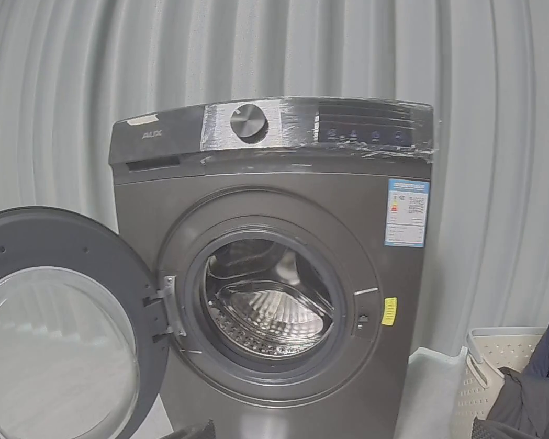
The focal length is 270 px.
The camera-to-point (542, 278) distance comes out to 77.3 centimetres.
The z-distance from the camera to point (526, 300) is 80.4 centimetres.
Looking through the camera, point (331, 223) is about 44.1 centimetres away.
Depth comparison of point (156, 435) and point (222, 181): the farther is point (156, 435).
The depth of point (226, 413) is 53.6 centimetres.
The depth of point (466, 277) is 86.2 centimetres.
